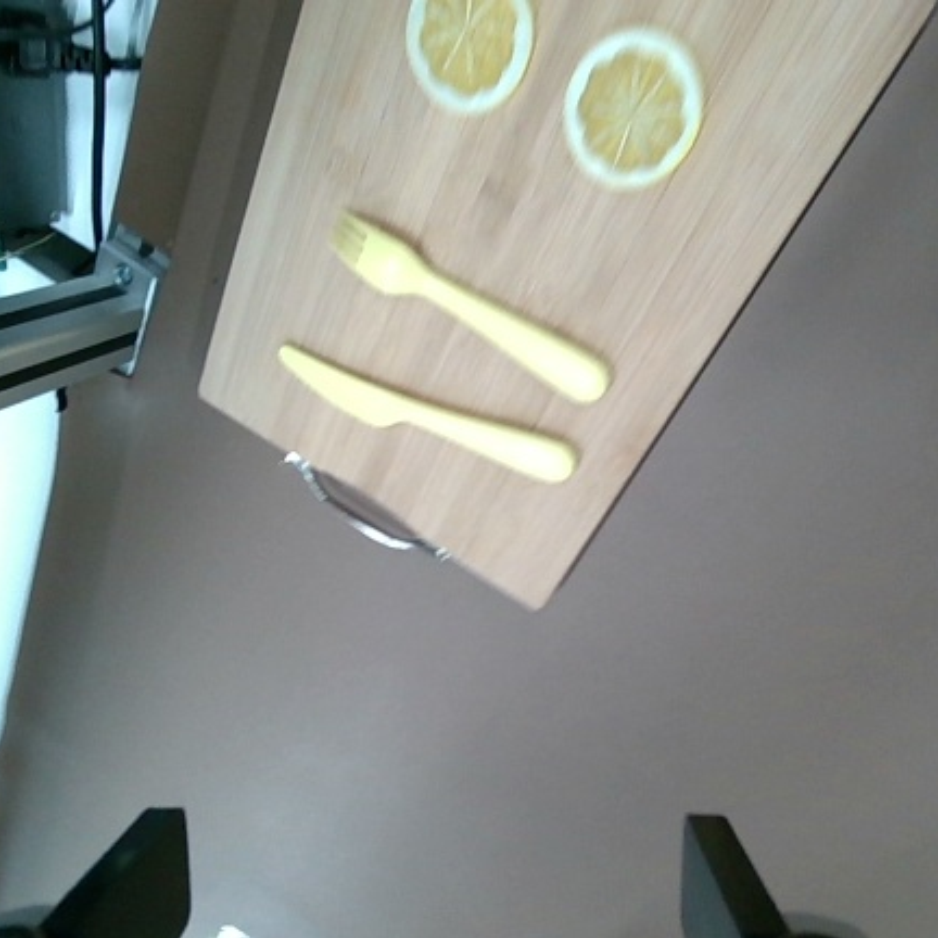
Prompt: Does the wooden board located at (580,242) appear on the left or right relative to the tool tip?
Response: right

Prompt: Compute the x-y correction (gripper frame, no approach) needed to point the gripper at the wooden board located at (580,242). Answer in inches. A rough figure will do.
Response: right: 2; up: 6

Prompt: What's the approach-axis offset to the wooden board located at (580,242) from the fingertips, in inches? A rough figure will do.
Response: 10

